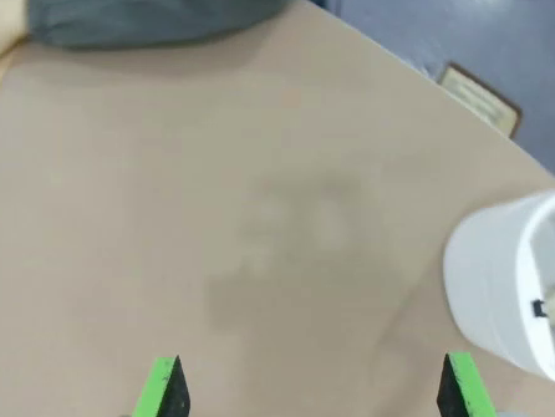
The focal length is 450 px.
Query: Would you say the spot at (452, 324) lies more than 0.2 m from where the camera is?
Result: yes
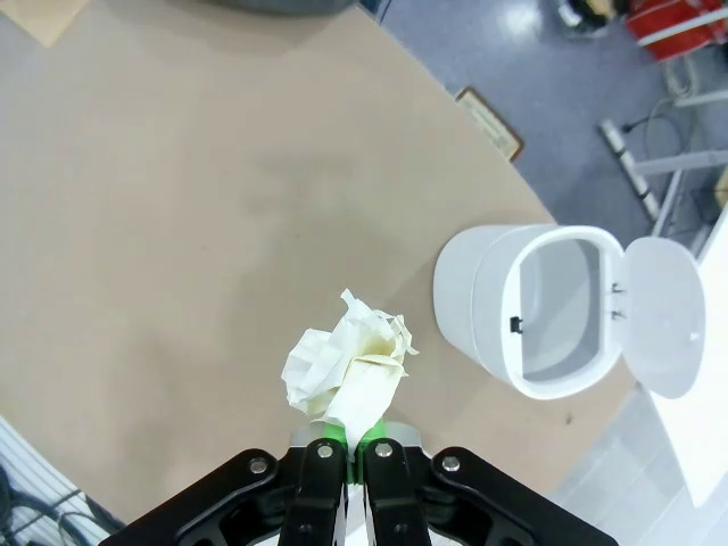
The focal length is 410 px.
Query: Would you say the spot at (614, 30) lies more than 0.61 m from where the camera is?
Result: yes
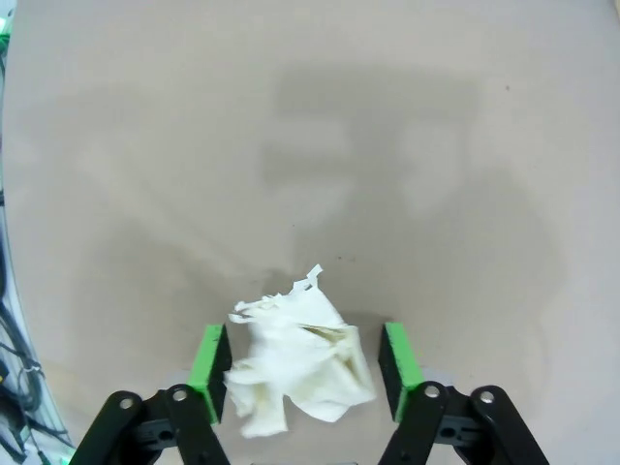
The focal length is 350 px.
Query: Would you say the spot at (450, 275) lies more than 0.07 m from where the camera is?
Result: yes
